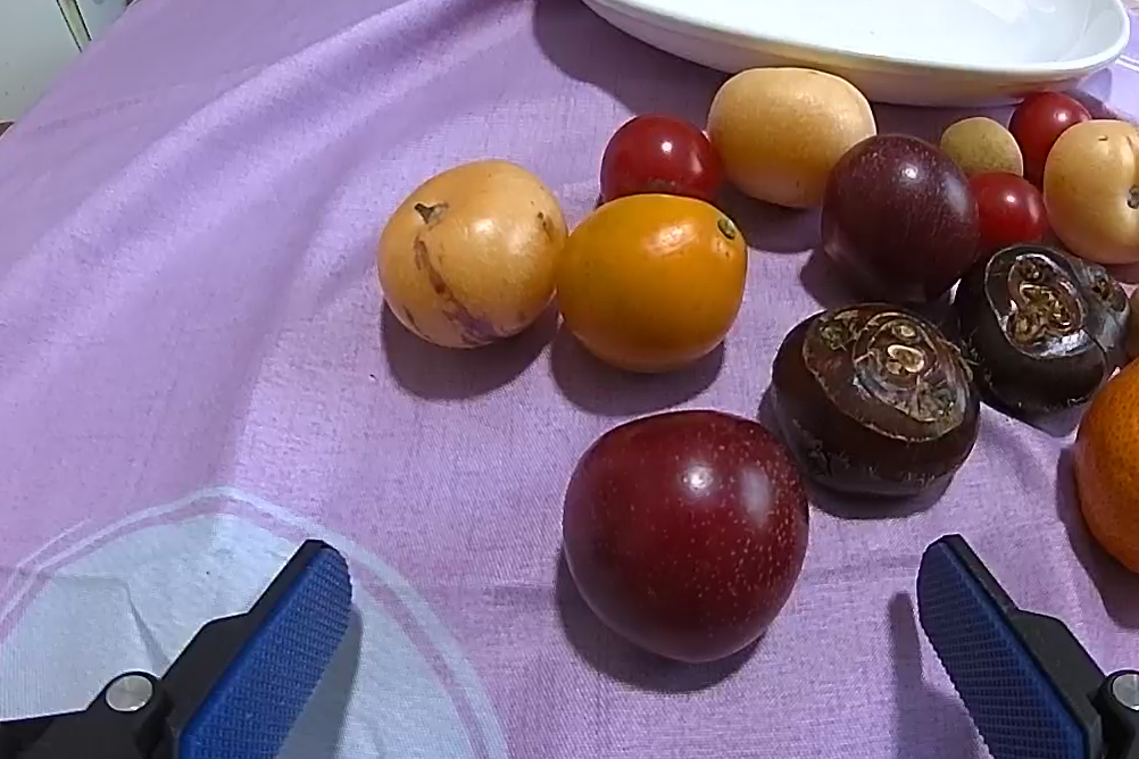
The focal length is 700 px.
<question>From the camera's view, to reach the orange tomato @ (655, 266), which way must the large pale-yellow fruit @ (472, 245) travel horizontally?</question>
<answer>right</answer>
<question>Does the width of the large pale-yellow fruit @ (472, 245) fall short of 0.02 m?</question>
<answer>no</answer>
<question>Would a person carrying the red tomato @ (655, 153) over to the large pale-yellow fruit @ (472, 245) have to move it toward the right or the left side of the photo?</question>
<answer>left</answer>
<question>Is the orange tomato @ (655, 266) wider than 0.07 m across?</question>
<answer>no</answer>
